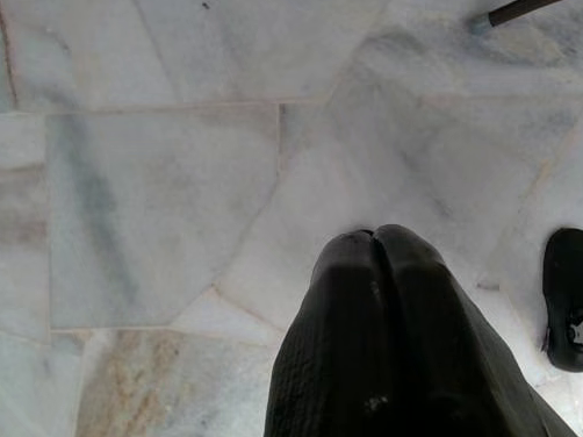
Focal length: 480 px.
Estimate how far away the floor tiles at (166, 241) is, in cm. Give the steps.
Actual size ≈ 30.4 cm
Endpoints: (162, 111), (169, 320)
Apparent size = √((169 − 162)² + (320 − 111)²) = 209 px
Depth = focal length × actual size ÷ apparent size = 480 × 30.4 ÷ 209 = 69.8 cm
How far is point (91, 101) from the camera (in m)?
0.699
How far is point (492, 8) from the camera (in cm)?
68.4
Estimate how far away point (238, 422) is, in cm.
68.3
